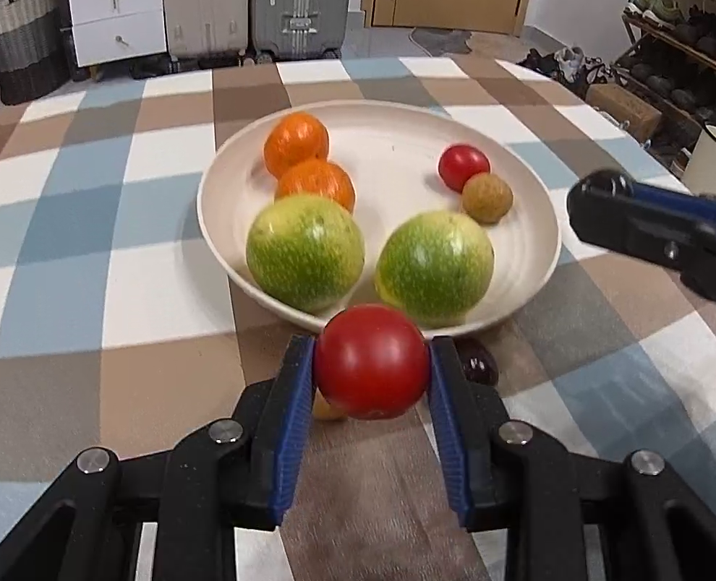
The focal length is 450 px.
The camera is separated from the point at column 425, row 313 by 180 mm.
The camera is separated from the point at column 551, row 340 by 205 mm.
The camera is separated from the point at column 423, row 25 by 1920 mm.
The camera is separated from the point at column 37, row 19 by 1016 mm.
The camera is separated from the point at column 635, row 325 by 213 mm.
